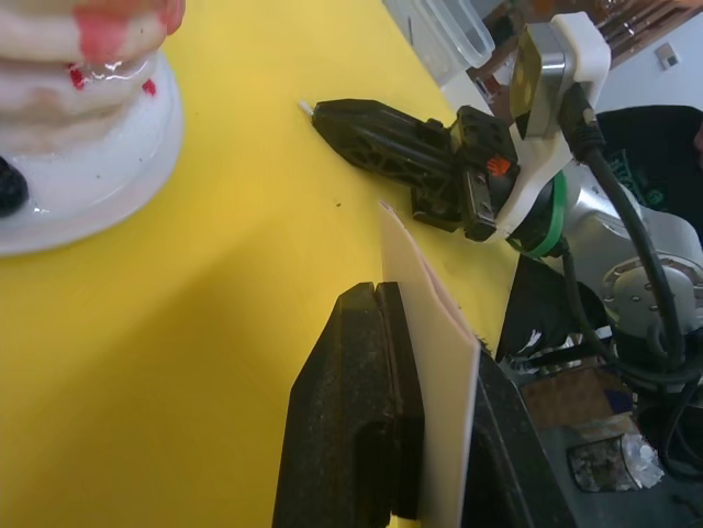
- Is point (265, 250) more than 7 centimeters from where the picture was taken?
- Yes
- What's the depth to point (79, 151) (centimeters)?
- About 10.3 centimeters from the camera.
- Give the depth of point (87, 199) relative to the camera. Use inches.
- 4.0 inches from the camera.
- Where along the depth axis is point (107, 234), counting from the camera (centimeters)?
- 11.7 centimeters or so.
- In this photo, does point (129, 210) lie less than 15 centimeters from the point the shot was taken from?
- Yes
